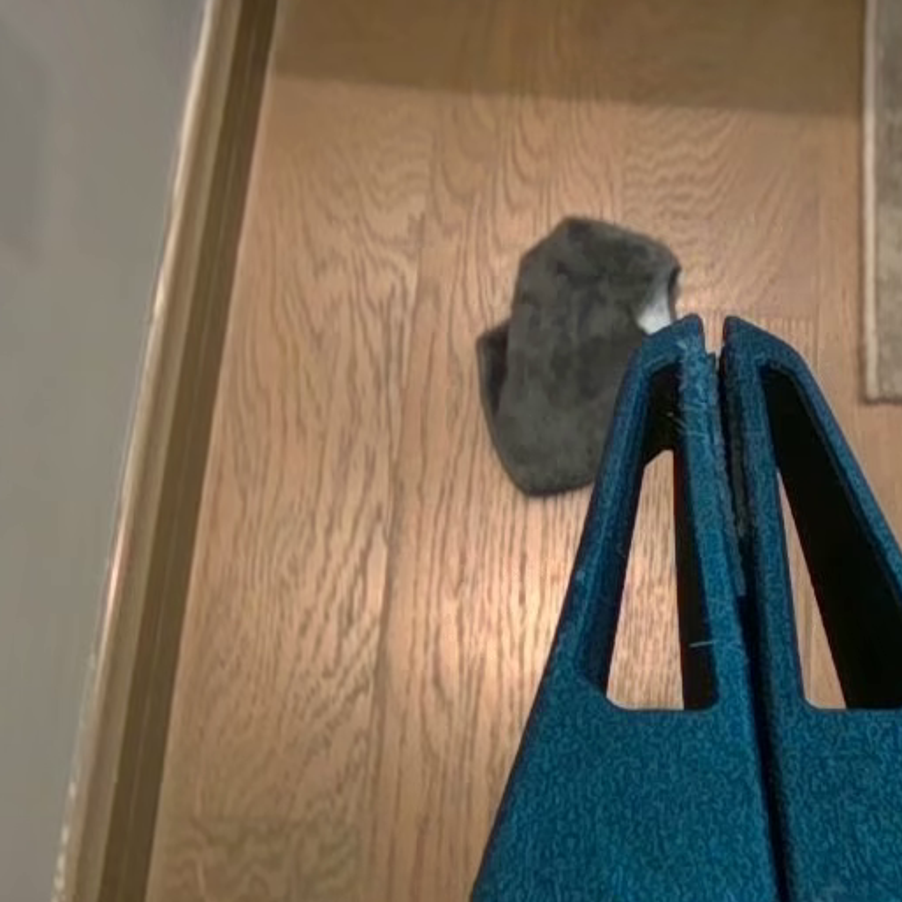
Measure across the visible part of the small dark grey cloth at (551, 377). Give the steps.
Physical size ~ 16.6 cm
Opposite edges: (506, 470), (624, 229)
Size in the image = sqrt((624 - 506)**2 + (470 - 229)**2) = 268 px
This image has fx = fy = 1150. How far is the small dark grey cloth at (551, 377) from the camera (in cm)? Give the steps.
Distance = focal length * physical size / size in the image = 1150 * 16.6 / 268 = 71.2 cm
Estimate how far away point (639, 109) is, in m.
0.763
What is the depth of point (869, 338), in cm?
72.6
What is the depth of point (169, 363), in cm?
65.0
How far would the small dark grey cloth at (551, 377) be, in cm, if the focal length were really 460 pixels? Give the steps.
Distance = focal length * physical size / size in the image = 460 * 16.6 / 268 = 28.5 cm
